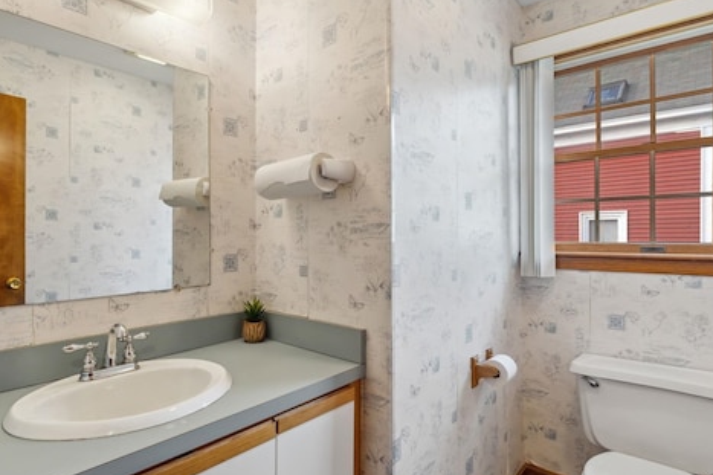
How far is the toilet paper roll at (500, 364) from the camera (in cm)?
162.8
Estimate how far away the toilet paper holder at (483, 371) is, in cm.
165.8
